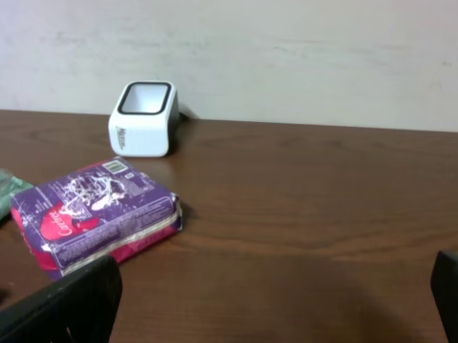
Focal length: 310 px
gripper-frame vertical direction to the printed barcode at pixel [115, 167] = down
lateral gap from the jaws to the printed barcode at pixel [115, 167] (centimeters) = left: 17.8
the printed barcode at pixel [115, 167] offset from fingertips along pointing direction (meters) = 0.247
